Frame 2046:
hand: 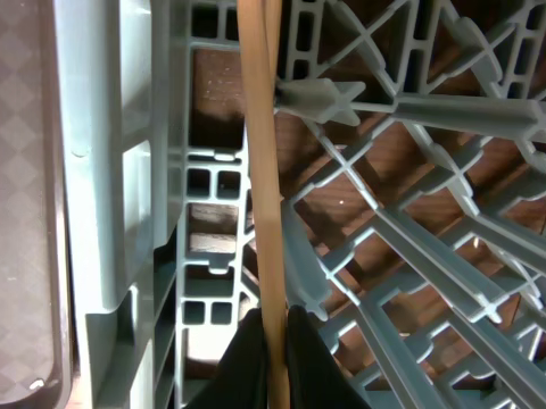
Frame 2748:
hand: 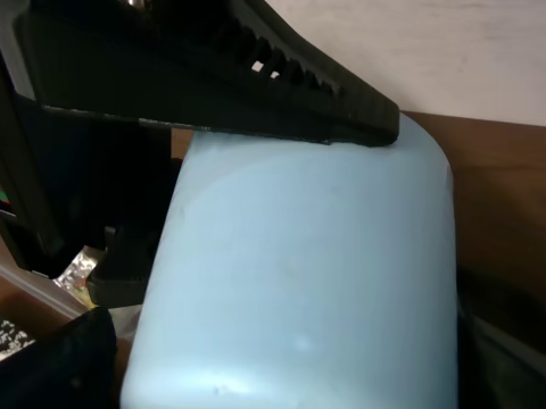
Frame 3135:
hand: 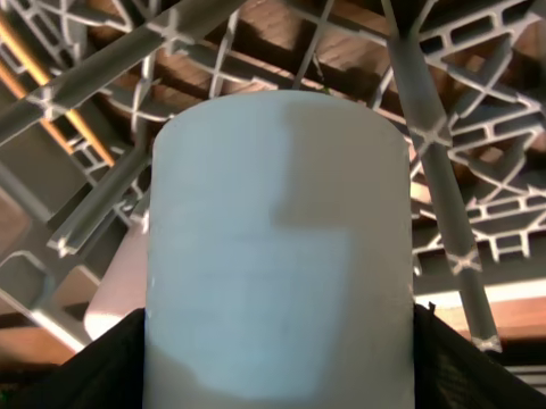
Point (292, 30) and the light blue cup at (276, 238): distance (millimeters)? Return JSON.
{"estimate_mm": 139}
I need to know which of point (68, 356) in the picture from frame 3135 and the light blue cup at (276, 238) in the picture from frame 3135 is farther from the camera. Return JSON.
{"estimate": "point (68, 356) in the picture from frame 3135"}
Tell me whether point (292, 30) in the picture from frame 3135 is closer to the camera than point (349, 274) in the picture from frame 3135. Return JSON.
{"estimate": false}
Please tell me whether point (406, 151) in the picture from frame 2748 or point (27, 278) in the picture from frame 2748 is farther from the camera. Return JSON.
{"estimate": "point (27, 278) in the picture from frame 2748"}
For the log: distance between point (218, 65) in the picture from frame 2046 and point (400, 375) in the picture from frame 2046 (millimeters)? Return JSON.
{"estimate_mm": 152}
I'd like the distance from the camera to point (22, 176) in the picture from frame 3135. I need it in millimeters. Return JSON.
{"estimate_mm": 202}
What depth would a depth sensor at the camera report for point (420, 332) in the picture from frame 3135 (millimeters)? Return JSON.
{"estimate_mm": 81}
